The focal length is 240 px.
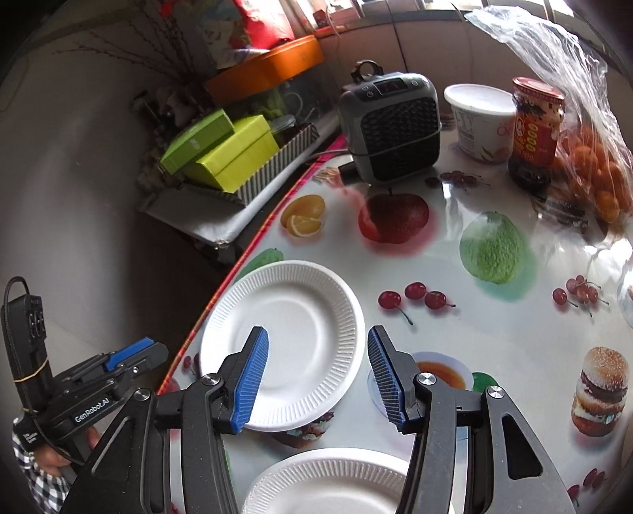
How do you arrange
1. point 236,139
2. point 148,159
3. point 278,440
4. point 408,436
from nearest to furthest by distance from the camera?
1. point 408,436
2. point 278,440
3. point 236,139
4. point 148,159

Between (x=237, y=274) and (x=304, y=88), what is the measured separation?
0.443 meters

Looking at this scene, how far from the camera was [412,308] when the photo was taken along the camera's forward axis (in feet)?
0.659

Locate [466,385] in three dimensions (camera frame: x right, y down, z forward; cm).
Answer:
(11.7, 9.0, 14.7)

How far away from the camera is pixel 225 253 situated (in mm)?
734

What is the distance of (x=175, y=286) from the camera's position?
996 mm

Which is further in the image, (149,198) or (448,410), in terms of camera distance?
(149,198)

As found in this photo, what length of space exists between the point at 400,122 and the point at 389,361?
0.769ft

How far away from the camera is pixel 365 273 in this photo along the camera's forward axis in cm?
23.9

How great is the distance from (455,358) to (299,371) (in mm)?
135

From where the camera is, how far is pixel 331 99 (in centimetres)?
51.9

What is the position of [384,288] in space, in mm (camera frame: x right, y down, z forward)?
(64, 18, 222)

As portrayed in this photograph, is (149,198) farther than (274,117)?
Yes

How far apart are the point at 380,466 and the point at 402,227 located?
22.9cm

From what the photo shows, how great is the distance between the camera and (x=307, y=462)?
0.143 meters

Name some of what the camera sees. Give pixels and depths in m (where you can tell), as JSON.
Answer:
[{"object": "red-lidded jar", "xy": [536, 130]}, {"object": "white tub", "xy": [481, 118], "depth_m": 0.202}, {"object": "white ribbed paper plate", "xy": [293, 328], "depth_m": 0.233}, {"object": "grey fan heater", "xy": [392, 126], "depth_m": 0.215}]

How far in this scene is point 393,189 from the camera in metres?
0.287

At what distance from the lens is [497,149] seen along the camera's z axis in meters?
0.226
